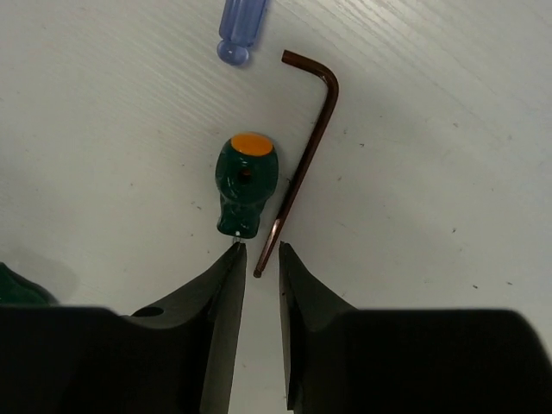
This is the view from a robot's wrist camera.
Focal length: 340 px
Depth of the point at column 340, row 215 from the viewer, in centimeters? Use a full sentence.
From where the picture was taken, the point at column 340, row 215 is about 21.2cm away.
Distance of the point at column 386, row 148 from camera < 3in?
No.
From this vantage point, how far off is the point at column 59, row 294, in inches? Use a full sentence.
Along the camera's viewing axis, the point at column 59, row 294 is 10.7in out.
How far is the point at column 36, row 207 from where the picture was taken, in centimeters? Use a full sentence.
The camera is separated from the point at column 36, row 207 by 22.9cm.
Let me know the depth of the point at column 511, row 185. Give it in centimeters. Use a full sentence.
Along the camera's viewing axis, the point at column 511, row 185 is 19.3cm out.
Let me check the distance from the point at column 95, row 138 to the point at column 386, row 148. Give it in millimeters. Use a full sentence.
A straight line from the point at column 95, row 138 to the point at column 386, row 148 would be 170mm long.
